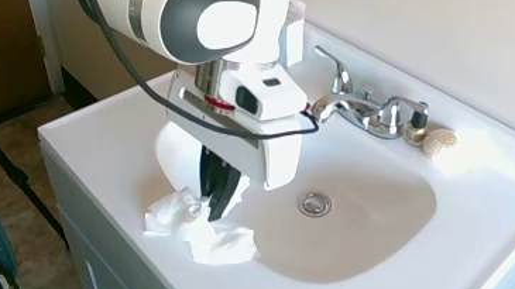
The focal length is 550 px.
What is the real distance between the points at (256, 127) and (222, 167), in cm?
9.7
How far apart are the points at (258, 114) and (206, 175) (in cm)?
15.6
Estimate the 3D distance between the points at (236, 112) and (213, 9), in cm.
13.7
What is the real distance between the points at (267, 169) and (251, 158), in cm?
2.8
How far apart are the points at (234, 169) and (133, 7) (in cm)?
23.5
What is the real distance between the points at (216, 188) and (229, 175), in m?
0.03
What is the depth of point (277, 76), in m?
0.59
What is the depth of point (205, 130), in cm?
63.9
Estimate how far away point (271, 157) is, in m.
0.56
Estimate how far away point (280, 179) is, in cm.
57.4
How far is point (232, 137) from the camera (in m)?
0.60
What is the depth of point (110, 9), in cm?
51.2
